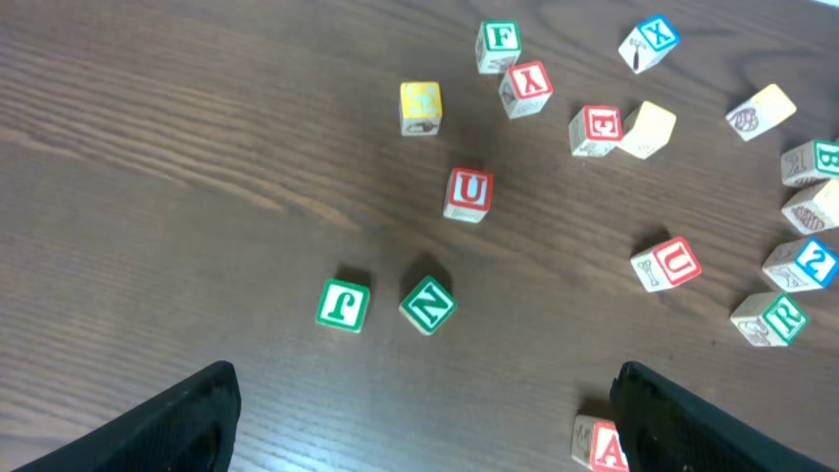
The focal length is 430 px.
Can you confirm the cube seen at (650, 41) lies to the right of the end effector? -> Yep.
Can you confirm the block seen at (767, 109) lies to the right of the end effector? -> Yep.
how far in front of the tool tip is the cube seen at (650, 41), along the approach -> ~32.7 cm.
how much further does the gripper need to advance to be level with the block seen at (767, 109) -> ~29.5 cm.
